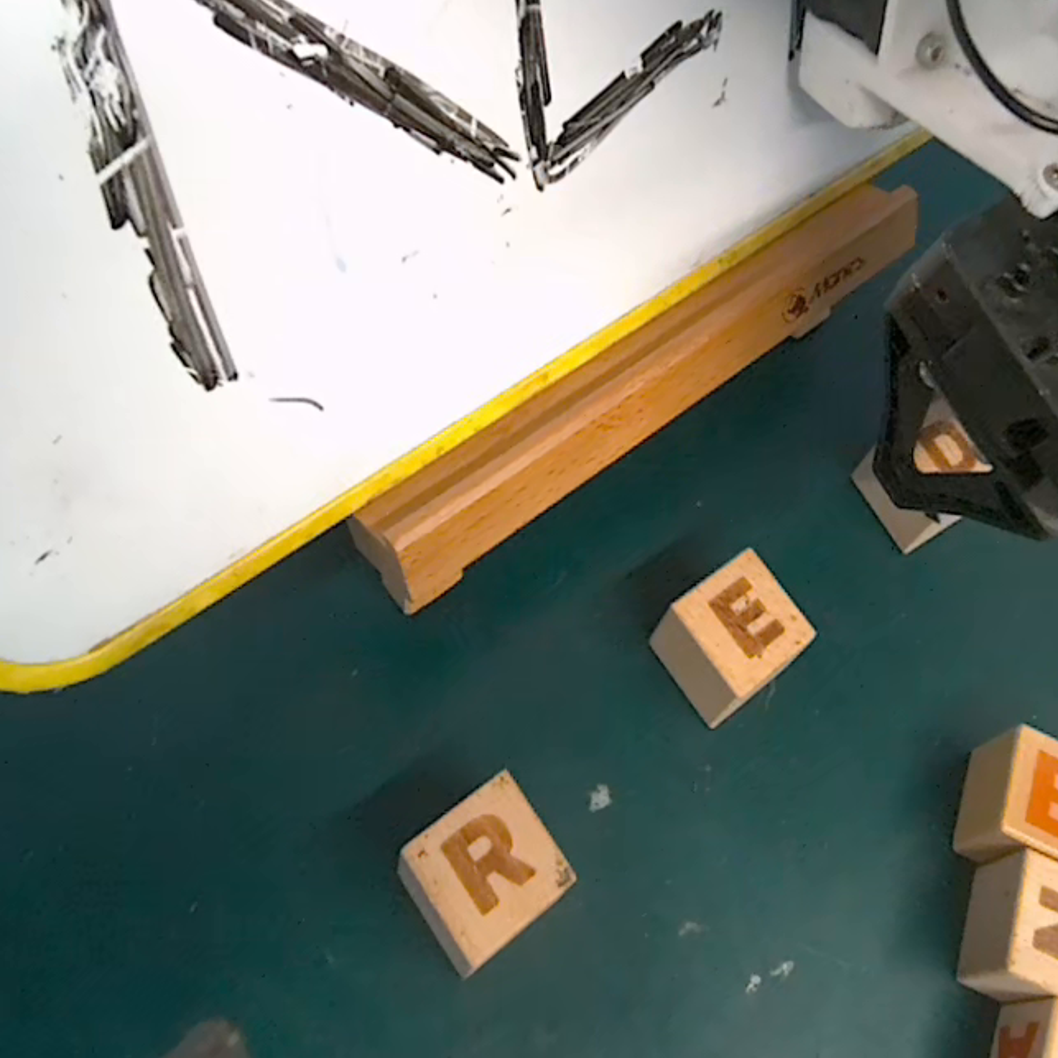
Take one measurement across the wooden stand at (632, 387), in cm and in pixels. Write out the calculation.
True size ≈ 17.7 cm
Endpoints: (377, 569), (911, 190)
Size in pixels = √((911 - 377)² + (569 - 190)²) = 655 px
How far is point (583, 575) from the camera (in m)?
0.314
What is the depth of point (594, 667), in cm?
30.3
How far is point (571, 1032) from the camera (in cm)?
26.3
